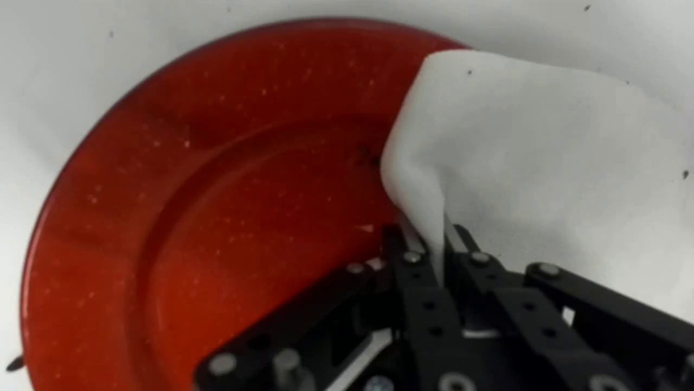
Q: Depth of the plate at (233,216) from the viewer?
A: 17.2 centimetres.
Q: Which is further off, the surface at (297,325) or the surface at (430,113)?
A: The surface at (430,113).
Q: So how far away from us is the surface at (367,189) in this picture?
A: 18.6 centimetres.
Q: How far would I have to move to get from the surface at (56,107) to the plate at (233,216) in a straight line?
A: 8.5 centimetres.
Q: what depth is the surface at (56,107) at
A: 16.5 centimetres.
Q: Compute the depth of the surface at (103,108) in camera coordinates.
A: 16.7 centimetres.
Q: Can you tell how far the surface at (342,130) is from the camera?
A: 17.7 centimetres.
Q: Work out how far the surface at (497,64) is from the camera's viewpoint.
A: 16.0 centimetres.
